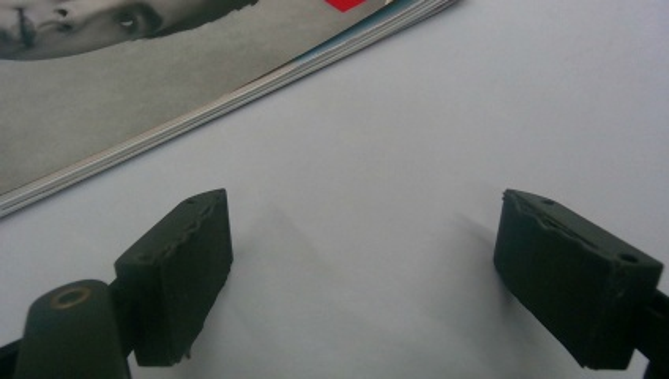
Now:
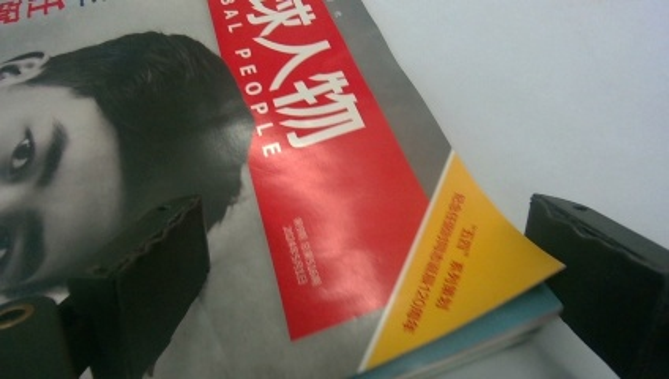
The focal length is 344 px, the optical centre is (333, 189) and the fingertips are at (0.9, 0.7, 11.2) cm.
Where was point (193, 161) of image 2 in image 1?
[160, 20]
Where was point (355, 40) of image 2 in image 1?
out of view
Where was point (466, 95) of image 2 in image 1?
out of view
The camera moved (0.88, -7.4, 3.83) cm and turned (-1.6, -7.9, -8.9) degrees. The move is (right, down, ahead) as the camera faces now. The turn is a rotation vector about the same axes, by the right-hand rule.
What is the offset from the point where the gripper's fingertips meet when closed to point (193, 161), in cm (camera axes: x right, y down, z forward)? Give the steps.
Match in image 1: (160, 20)
Lens distortion: small
Without the rotation = (160, 20) rotated by (1.6, 7.9, 8.9) degrees = (241, -3)
Parallax in y = -3 − 161 = -164 px
Pixels from centre = -3 − 189 = -192 px
Depth = (focal length × move down − pixels from centre × move ahead) / parallax = (344 × (-7.4) − (-192) × 3.83) / (-164) = (-2545.6 − (-735.36)) / (-164) = -1810.24 / (-164) = 11.0 cm
Right of the camera = (x − centre x) × depth / focal length = (193 − 333) × 11.0 / 344 = -4.5 cm
Down from the camera = (y − centre y) × depth / focal length = (161 − 189) × 11.0 / 344 = -0.9 cm
From the fingertips = (right, down, depth) − fingertips = (-4.5, -0.9, 11.0) − (0.9, 0.7, 11.2) = (-5.4, -1.6, -0.2) cm
Between the fingers? no
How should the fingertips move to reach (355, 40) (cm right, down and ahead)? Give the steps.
Match in image 1: out of view, so can't triangulate
Depth ≈ 14.1 cm
Right of the camera = (x − centre x) × depth / focal length = (355 − 333) × 14.1 / 344 = 0.9 cm
Down from the camera = (y − centre y) × depth / focal length = (40 − 189) × 14.1 / 344 = -6.1 cm
From the fingertips = (right, down, depth) − fingertips = (0.9, -6.1, 14.1) − (0.9, 0.7, 11.2) = (0.0, -6.8, 2.9) cm
Between the fingers? no
